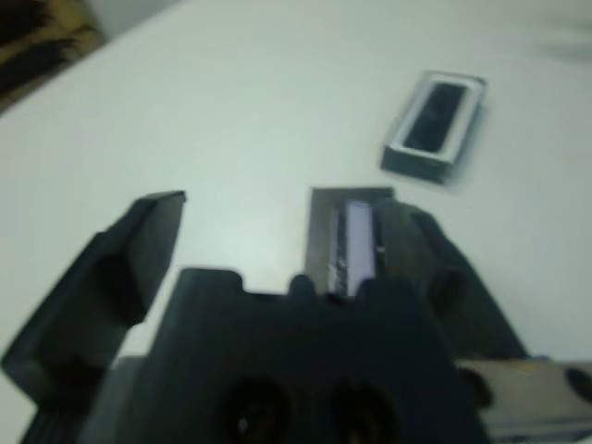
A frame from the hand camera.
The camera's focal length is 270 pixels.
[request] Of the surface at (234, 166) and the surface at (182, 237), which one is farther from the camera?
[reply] surface at (234, 166)
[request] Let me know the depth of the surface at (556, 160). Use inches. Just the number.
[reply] 7.6
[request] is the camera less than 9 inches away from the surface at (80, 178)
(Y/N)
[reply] N
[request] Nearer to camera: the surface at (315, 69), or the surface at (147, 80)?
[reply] surface at (315, 69)
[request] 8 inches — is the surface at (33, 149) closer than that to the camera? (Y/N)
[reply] N
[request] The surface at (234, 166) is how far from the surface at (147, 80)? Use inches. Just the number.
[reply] 10.4
